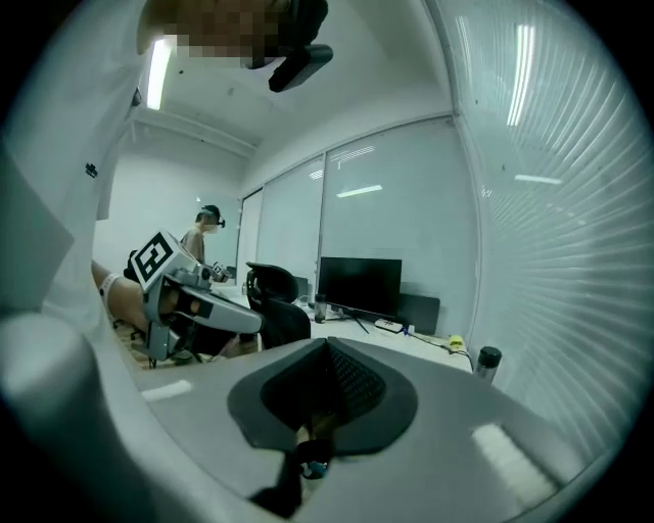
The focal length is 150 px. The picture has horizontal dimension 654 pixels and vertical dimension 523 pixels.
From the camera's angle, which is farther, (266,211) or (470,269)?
(266,211)

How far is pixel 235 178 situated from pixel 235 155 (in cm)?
55.3

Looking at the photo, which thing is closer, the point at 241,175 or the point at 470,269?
the point at 470,269

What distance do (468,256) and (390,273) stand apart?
1.636 ft

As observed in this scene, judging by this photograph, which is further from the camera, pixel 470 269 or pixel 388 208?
pixel 388 208

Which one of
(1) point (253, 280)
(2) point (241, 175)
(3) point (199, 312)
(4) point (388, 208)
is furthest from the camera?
(2) point (241, 175)

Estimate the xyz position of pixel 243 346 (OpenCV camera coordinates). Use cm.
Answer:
(-106.1, 106.9, 170.7)

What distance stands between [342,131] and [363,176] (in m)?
0.679

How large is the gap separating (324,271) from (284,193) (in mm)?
1310

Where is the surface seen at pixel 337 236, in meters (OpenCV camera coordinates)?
(0.098, -0.240, 1.360)

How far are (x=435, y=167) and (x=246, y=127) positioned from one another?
10.526 ft

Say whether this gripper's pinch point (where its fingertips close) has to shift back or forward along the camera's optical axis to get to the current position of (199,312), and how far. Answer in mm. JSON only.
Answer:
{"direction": "forward", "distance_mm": 38}

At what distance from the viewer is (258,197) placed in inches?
95.02

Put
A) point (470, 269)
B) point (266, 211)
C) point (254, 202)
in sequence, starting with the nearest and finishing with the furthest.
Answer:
point (470, 269) < point (266, 211) < point (254, 202)

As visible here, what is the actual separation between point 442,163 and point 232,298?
2111 mm

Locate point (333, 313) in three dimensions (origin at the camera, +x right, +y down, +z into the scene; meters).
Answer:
(0.057, 0.410, 1.241)

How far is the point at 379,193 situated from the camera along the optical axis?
3.668 feet

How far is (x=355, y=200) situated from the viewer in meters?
1.254

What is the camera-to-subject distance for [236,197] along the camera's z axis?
2.819m

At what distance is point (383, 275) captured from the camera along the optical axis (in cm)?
93.6

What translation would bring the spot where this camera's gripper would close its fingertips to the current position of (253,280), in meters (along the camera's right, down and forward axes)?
(-0.308, 0.021, 0.527)

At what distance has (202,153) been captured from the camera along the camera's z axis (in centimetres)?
222.9

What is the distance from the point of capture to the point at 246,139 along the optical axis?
2.479 m

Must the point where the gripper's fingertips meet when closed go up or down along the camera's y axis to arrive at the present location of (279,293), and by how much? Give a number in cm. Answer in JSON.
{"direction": "down", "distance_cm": 7.5}

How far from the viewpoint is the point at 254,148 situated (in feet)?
8.695

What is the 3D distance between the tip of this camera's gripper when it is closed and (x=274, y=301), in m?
0.546

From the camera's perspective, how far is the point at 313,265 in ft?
4.953
